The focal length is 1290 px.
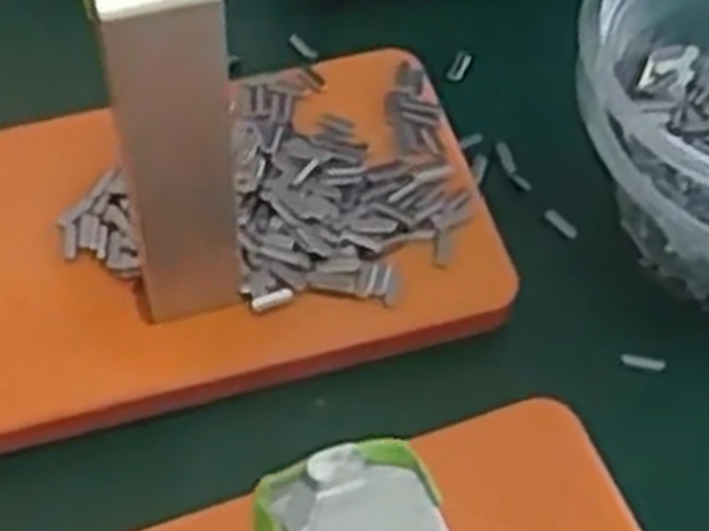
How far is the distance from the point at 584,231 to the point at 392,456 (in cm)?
19.3

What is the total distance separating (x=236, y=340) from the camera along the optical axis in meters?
0.342

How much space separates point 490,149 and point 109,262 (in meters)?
0.123

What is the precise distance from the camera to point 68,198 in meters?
0.362

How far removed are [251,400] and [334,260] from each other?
0.044m

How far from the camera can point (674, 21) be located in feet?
1.211

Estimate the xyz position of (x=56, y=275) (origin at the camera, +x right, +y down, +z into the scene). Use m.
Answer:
(-0.081, 0.003, 0.350)

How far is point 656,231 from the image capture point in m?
0.363

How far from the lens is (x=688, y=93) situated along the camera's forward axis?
36.8cm

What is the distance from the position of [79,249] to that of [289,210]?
5.9 centimetres

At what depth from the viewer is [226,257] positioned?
345 millimetres

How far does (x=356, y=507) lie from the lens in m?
0.194

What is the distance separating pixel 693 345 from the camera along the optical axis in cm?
35.8

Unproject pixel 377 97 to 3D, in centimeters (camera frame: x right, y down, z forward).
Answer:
(0.7, -4.9, 38.6)

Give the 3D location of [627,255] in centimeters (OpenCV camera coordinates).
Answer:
(7.8, -0.2, 37.4)

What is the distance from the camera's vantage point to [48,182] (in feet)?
1.201

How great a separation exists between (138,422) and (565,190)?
0.466 feet
